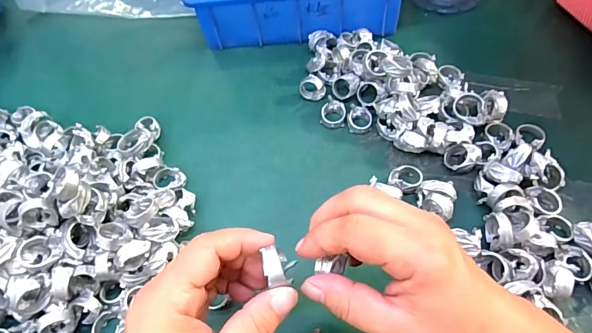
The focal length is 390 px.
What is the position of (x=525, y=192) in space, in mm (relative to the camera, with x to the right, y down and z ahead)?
(189, 22, 317)

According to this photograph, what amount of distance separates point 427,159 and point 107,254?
279mm

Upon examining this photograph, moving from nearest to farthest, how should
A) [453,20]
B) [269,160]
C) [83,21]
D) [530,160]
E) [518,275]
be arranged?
1. [518,275]
2. [530,160]
3. [269,160]
4. [453,20]
5. [83,21]

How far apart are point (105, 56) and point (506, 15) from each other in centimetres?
48.3

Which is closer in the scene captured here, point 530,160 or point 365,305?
point 365,305

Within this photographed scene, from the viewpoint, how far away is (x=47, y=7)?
0.524 m

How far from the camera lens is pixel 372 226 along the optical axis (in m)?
0.194

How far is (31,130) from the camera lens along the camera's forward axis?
1.275ft

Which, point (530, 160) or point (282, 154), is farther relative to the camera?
point (282, 154)

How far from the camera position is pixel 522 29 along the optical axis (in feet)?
1.436

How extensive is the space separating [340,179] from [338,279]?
150 mm

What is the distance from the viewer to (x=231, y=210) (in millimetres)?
345

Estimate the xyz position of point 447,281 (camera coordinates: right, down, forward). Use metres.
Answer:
(0.072, 0.054, 0.182)

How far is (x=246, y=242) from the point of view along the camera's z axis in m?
0.213

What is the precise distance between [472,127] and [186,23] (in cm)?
36.6

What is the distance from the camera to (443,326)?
7.28 inches

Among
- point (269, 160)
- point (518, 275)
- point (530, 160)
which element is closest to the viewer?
point (518, 275)

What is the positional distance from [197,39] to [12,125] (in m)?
0.220

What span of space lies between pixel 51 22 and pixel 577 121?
63.7cm

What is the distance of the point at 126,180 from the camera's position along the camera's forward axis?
34.9 centimetres

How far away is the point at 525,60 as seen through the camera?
16.18 inches

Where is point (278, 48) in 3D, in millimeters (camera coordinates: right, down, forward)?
(-20, -137, 447)
